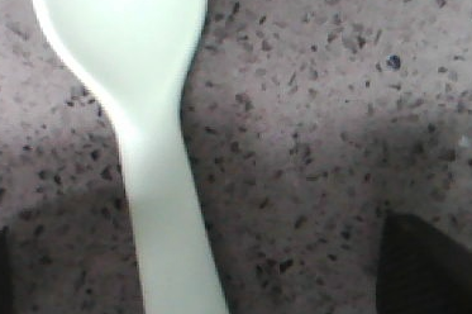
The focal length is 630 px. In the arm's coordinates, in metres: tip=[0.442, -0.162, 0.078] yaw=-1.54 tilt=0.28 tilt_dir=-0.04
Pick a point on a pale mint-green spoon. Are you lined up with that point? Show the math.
Pale mint-green spoon: at (130, 6)
Where the gripper would land: (193, 261)
Error right in the picture ≈ -0.013 m
Error up in the picture ≈ 0.048 m
Picture right, in the arm's axes = (cos(yaw), sin(yaw)) = (cos(-1.54), sin(-1.54)) = (0.031, -1.000)
Picture up, in the arm's axes = (-sin(yaw), cos(yaw)) = (1.000, 0.031)
Move = error right * picture right + error up * picture up = -0.013 * (0.031, -1.000) + 0.048 * (1.000, 0.031) = (0.048, 0.014) m
Target = tip + move = (0.442, -0.162) + (0.048, 0.014) = (0.490, -0.148) m
Distance to move = sqrt(0.048^2 + 0.014^2) = 0.050 m
Lined up (within 0.02 m)? 0.050 >= 0.02, so no
